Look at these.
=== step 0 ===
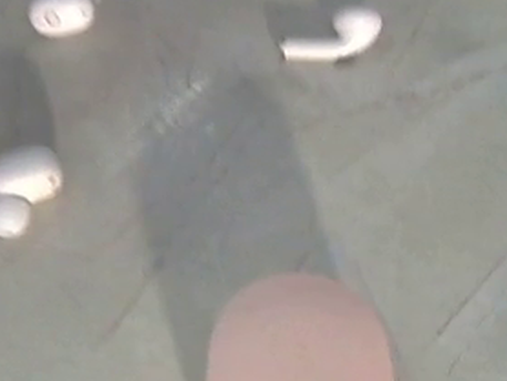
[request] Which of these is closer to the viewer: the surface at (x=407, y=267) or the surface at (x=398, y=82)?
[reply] the surface at (x=407, y=267)
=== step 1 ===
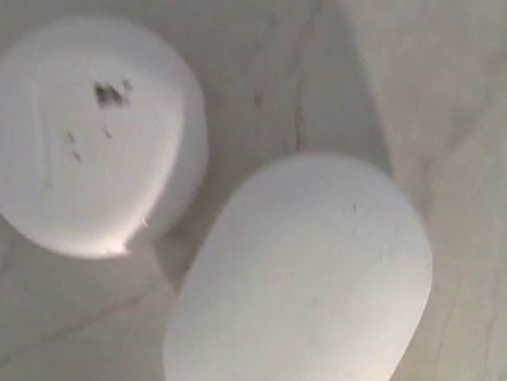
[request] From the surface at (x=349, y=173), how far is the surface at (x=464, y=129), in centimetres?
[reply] 3.1 centimeters
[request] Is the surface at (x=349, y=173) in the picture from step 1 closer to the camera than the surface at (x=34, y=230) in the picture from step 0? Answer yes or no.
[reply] yes
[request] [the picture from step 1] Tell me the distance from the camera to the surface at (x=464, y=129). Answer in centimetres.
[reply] 14.6 centimeters
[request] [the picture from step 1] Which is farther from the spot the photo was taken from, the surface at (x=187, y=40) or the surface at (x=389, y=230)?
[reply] the surface at (x=187, y=40)
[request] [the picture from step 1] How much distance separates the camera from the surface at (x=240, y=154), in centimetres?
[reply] 15.3 centimeters
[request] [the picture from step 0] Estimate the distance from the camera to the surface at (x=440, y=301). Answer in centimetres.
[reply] 18.9 centimeters
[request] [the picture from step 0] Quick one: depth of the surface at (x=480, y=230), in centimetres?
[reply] 20.0 centimeters
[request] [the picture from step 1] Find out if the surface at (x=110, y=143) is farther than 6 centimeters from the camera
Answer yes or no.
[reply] yes
